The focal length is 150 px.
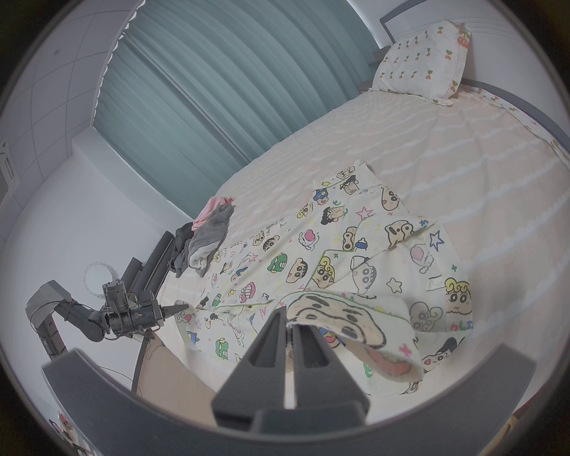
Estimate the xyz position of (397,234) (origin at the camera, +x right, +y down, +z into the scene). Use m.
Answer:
(0.151, 0.008, 0.179)

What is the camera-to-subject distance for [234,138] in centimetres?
143.1

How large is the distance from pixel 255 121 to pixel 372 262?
1590mm

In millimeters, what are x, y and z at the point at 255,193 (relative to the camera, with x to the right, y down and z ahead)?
(-141, -166, 717)

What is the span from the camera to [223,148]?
1.525m

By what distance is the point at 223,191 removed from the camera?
1.327m

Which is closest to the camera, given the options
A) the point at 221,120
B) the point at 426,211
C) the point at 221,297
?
the point at 426,211

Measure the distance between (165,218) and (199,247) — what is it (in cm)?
231.2

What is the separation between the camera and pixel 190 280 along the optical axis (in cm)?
58.1

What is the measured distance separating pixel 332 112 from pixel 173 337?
1434 mm

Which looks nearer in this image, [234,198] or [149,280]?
[234,198]

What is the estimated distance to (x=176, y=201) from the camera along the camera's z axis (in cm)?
221.4

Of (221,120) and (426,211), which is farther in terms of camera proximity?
(221,120)

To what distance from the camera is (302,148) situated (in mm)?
708

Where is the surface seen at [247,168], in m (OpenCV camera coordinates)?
(-0.326, -0.519, 1.273)

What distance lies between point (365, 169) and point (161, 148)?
2.347m

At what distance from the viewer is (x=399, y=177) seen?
250 mm

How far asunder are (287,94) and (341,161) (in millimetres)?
1198

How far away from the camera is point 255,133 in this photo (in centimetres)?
138.4

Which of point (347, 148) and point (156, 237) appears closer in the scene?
point (347, 148)

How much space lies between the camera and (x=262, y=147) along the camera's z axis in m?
1.491

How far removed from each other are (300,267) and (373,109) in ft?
2.308

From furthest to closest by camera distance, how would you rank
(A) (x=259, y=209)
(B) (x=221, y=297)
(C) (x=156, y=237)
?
1. (C) (x=156, y=237)
2. (A) (x=259, y=209)
3. (B) (x=221, y=297)
